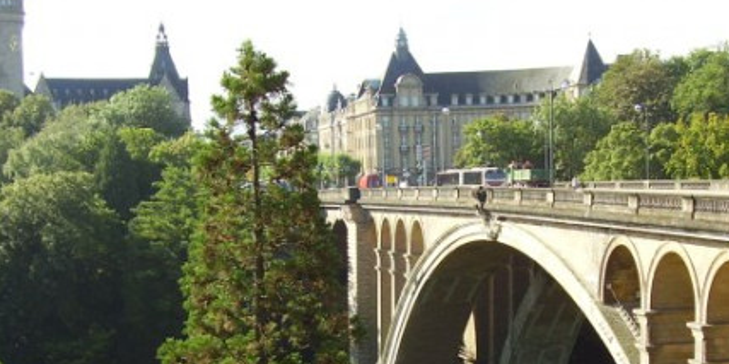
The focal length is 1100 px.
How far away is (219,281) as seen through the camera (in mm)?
24129

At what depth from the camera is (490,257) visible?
4293 centimetres

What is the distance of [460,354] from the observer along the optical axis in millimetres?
52646

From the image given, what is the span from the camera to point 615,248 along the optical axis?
2575cm

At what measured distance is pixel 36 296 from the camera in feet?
202

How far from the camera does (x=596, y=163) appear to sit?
6217cm

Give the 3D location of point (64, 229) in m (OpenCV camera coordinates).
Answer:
(-16.57, 2.67, 62.48)

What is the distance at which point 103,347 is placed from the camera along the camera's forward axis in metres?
61.0

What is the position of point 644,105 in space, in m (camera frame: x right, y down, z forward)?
(18.03, -4.97, 70.20)

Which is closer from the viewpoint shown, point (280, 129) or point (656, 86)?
point (280, 129)

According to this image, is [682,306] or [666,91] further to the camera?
[666,91]

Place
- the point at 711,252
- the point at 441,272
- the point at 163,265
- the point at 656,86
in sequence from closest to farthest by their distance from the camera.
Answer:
1. the point at 711,252
2. the point at 441,272
3. the point at 163,265
4. the point at 656,86

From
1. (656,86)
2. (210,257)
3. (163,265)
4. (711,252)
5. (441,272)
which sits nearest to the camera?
(711,252)

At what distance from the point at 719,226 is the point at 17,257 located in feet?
161

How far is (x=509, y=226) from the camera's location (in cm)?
3429

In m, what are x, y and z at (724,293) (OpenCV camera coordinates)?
(6.91, 2.13, 20.70)

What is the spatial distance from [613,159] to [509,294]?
1527cm

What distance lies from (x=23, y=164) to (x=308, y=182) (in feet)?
199

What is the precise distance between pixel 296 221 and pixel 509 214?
37.1 ft

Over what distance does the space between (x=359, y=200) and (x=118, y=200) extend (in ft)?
92.2

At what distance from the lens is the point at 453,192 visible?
4097cm

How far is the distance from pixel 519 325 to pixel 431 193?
6.48 metres

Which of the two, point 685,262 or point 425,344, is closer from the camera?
point 685,262
